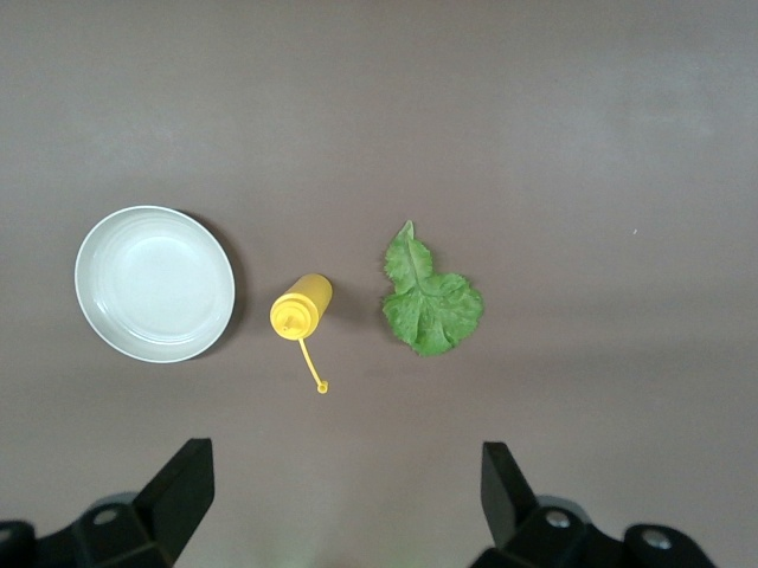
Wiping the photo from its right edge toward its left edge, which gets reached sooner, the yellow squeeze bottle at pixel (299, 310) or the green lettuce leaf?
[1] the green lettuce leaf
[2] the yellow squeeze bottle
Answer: 1
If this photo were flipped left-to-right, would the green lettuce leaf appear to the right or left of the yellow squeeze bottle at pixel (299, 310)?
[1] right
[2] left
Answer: 2
